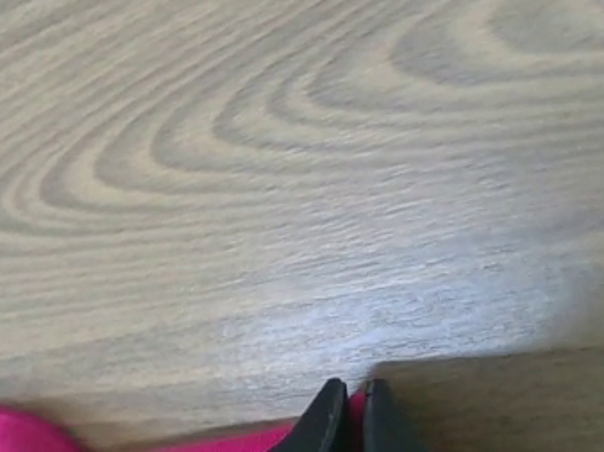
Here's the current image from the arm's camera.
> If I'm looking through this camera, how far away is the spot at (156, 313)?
roughly 18.2 centimeters
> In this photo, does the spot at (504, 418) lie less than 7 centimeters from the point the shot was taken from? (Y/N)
N
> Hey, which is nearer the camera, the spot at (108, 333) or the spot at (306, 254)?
the spot at (306, 254)
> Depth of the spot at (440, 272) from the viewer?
roughly 14.2 centimeters
